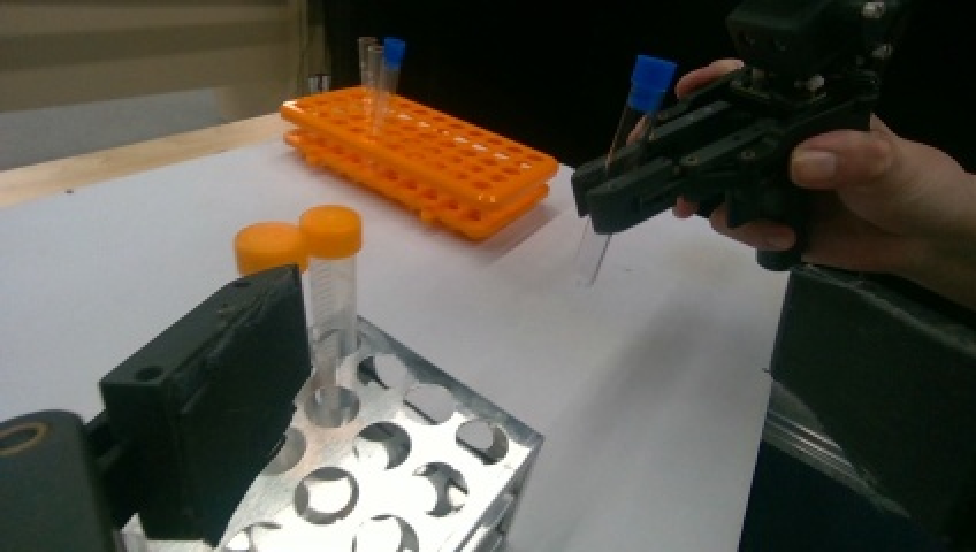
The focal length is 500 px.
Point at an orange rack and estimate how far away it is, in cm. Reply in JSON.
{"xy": [466, 178], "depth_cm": 40.4}
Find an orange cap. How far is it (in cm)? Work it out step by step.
Location: (330, 224)
Edges: (302, 232), (360, 232)
Apparent span = 360 - 302 = 58 px
Real span ≈ 1.9 cm
Depth = focal length · real span / apparent span = 500 · 1.9 / 58 = 16.4 cm
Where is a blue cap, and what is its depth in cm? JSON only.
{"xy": [652, 74], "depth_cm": 19.7}
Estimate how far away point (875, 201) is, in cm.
23.2
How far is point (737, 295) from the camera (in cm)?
40.5
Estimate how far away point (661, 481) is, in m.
0.257
